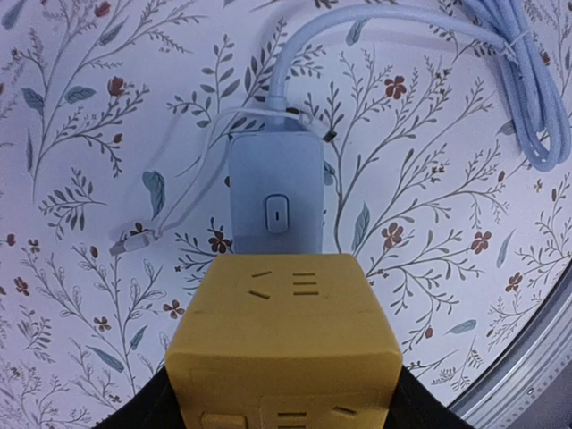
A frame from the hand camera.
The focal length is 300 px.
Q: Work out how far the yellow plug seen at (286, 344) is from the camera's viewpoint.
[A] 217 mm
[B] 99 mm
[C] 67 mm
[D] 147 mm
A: C
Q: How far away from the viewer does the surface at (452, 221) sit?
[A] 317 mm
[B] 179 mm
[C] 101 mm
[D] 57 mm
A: B
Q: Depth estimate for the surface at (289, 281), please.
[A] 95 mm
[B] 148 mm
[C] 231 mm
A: A
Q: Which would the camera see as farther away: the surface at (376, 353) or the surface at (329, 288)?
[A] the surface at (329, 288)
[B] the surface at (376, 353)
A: A
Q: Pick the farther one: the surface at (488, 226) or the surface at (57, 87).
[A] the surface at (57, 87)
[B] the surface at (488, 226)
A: B
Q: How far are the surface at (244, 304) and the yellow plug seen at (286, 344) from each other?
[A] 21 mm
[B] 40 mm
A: A
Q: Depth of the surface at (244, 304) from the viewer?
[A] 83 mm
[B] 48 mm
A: A
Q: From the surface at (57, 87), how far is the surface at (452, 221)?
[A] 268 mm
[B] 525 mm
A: A
